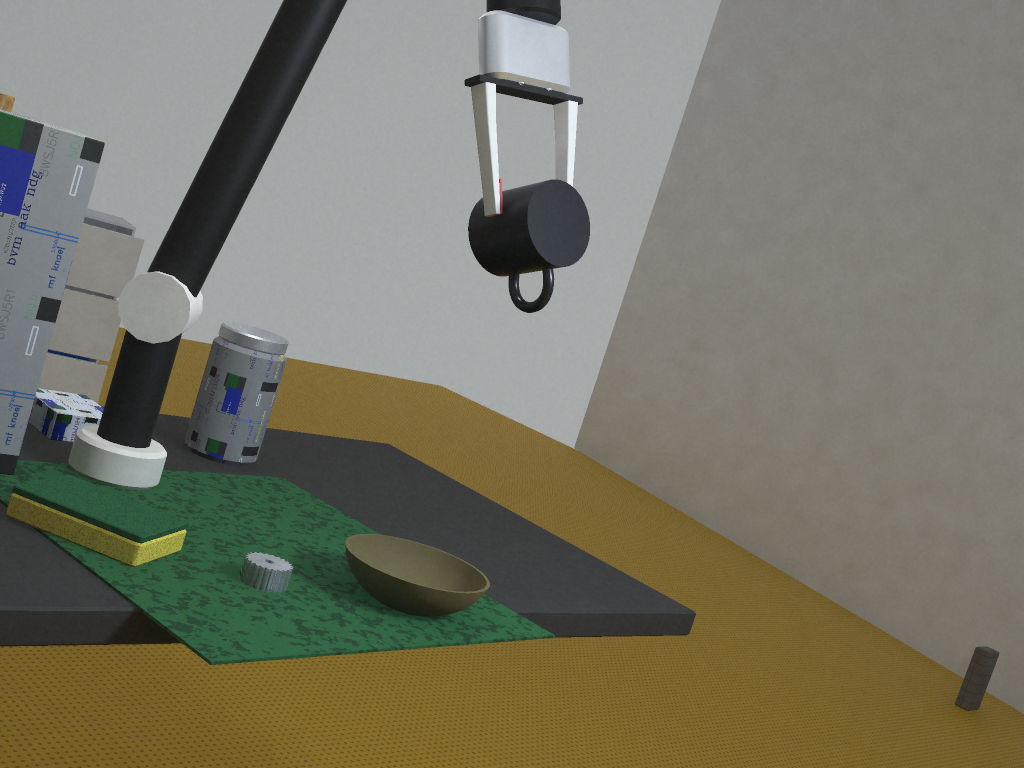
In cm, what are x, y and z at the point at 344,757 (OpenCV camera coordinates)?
(-30.2, 67.4, 230.0)

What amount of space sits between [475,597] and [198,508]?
28.1cm

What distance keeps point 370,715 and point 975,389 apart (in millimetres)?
2946

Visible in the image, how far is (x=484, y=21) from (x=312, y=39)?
0.152 m

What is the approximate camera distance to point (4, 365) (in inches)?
40.82

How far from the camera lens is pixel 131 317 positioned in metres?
1.107

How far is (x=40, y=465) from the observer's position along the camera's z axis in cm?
111.9

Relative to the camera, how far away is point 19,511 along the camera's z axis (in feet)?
3.150

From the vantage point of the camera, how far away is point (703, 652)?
3.704m

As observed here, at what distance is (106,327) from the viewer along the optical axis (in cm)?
279.4

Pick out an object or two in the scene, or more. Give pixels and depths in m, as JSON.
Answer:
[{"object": "sponge", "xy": [97, 519], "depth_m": 0.946}, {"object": "jar", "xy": [236, 394], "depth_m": 1.320}]

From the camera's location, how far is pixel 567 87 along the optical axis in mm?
1174

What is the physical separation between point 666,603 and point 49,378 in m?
1.854

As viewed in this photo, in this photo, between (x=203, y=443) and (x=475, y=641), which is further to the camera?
(x=203, y=443)

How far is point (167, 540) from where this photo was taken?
979mm

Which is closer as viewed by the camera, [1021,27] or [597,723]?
[597,723]

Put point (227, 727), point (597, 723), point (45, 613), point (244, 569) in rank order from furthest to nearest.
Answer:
point (597, 723) → point (227, 727) → point (244, 569) → point (45, 613)

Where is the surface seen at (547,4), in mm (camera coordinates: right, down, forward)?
(32, -338, 1135)
